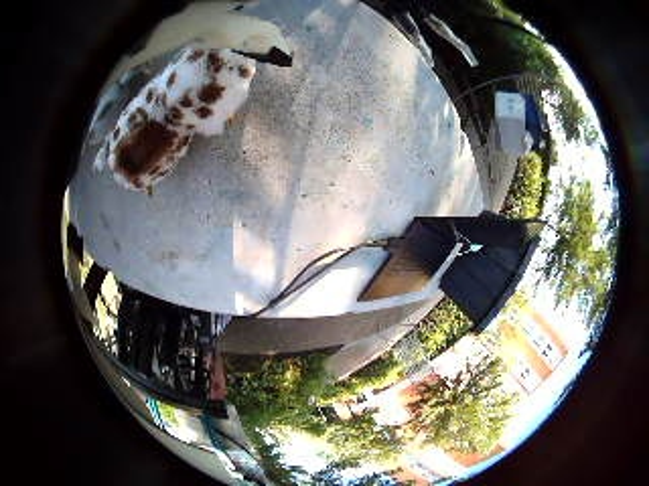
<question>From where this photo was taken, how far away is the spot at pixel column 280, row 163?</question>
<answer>About 0.156 m</answer>
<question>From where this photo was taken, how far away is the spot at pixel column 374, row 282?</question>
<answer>About 0.329 m</answer>
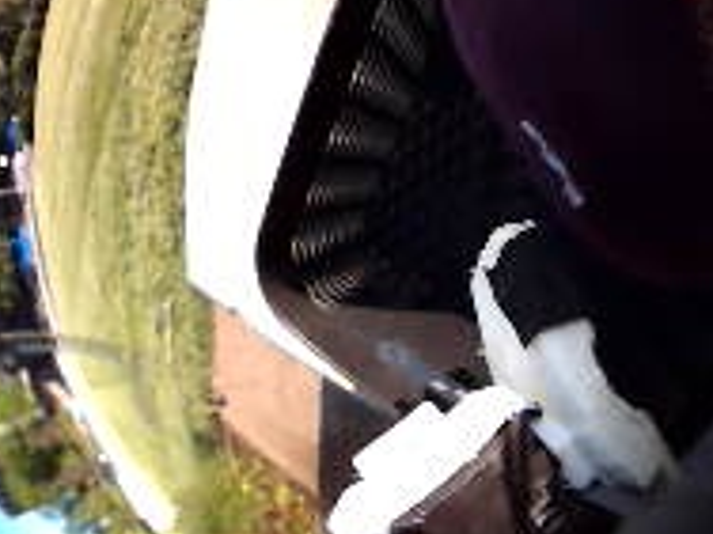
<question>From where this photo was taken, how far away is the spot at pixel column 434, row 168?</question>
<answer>About 0.239 m</answer>
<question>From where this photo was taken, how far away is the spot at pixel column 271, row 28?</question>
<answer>About 0.262 m</answer>
